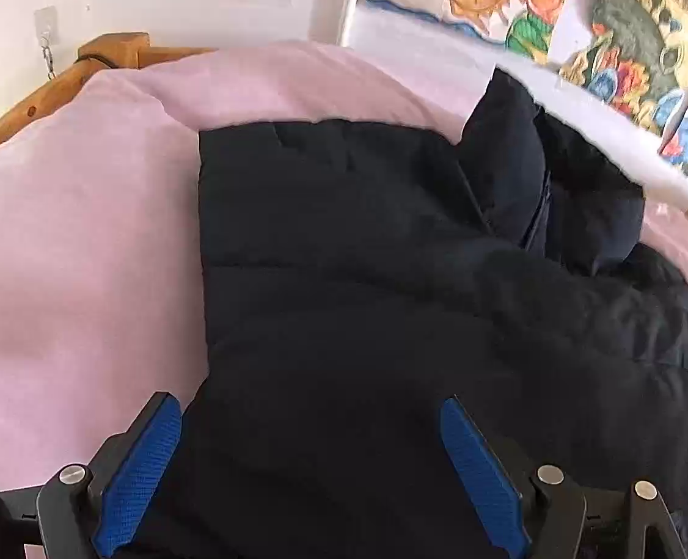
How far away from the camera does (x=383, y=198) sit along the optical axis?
0.21 metres

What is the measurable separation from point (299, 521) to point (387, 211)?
0.16 meters

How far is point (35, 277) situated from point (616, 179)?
45.1cm

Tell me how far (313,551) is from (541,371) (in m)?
0.12

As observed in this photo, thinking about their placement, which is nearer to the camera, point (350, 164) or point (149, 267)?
point (149, 267)

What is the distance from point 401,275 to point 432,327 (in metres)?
0.03

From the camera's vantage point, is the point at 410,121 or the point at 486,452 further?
the point at 410,121

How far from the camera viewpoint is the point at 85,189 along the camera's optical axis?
18.0 centimetres

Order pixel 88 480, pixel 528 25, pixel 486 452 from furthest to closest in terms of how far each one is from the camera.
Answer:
pixel 528 25 → pixel 486 452 → pixel 88 480

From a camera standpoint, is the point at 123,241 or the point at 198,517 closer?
the point at 198,517

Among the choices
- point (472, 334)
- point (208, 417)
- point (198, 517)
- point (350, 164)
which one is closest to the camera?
point (198, 517)

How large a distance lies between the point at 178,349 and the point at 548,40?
21.80 inches

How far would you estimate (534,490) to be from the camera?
0.225ft

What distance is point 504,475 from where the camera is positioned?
75 millimetres

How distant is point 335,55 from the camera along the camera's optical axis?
36.1cm

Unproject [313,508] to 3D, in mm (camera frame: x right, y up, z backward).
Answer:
(-9, -83, -118)

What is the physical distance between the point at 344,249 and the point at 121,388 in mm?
122

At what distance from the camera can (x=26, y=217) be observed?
15.4 cm

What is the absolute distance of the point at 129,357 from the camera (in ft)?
0.46

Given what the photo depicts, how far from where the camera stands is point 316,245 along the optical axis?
0.18m

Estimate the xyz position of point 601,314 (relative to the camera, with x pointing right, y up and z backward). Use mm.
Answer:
(149, -18, -180)

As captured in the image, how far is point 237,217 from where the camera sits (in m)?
0.18

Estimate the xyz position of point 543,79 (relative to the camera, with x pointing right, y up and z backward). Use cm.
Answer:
(28.9, 28.4, -42.7)
